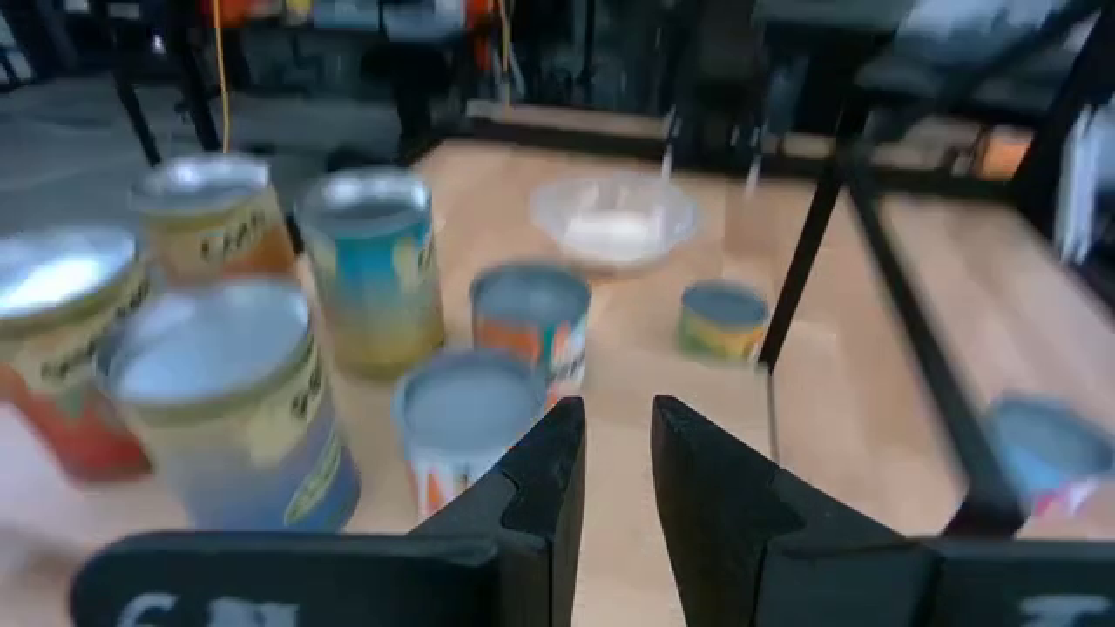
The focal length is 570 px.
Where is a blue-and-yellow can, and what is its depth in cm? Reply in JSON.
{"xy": [366, 223], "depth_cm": 27.4}
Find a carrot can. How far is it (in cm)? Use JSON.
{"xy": [75, 286], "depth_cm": 22.0}
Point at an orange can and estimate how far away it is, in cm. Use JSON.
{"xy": [202, 199], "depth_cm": 28.5}
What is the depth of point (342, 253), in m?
0.27
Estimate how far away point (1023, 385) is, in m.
0.40
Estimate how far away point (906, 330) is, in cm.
14.7
